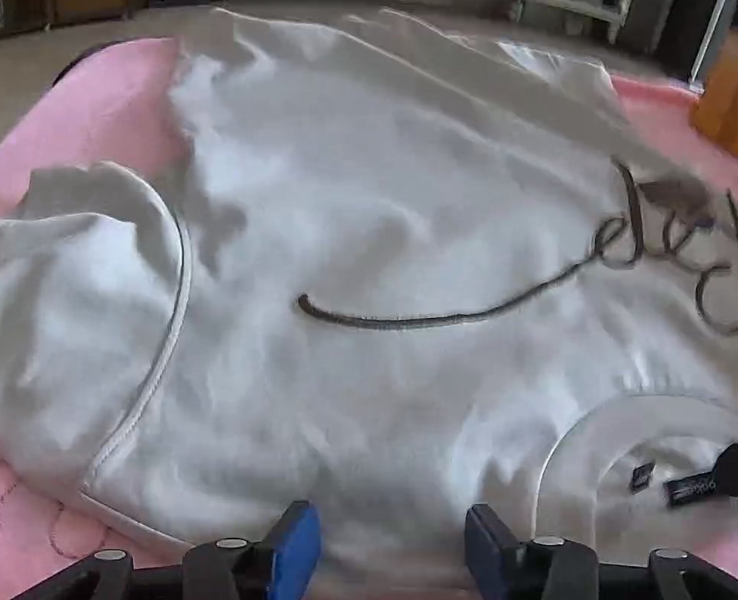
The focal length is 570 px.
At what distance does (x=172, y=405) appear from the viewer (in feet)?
0.582

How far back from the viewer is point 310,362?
0.196 meters

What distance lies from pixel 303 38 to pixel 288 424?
34.6 centimetres

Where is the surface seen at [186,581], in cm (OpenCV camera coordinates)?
(-3.1, 4.5, 8.0)

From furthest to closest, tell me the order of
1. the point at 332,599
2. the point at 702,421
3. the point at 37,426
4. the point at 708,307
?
the point at 708,307, the point at 702,421, the point at 37,426, the point at 332,599

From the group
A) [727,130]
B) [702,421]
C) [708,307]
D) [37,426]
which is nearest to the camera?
[37,426]

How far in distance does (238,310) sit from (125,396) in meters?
0.054

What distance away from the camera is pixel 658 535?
0.167 m

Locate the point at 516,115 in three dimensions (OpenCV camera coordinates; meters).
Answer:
(0.097, -0.127, 0.360)

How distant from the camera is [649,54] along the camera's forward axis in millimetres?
2047

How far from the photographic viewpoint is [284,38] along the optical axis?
41.5 centimetres

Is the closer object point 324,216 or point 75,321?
point 75,321

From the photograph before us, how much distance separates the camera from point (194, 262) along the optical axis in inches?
8.76

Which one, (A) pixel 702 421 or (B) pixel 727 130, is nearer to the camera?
(A) pixel 702 421

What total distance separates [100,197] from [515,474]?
21.5 centimetres

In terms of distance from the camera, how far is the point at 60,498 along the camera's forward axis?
0.153m

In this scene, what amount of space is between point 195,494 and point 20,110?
1542mm

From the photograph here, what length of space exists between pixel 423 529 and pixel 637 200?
0.742ft

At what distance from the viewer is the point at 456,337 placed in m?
0.209

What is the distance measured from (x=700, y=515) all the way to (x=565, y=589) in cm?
13.9

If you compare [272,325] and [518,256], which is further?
[518,256]

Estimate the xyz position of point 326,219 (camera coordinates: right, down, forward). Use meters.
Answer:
(-0.019, -0.036, 0.252)

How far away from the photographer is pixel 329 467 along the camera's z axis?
166 mm
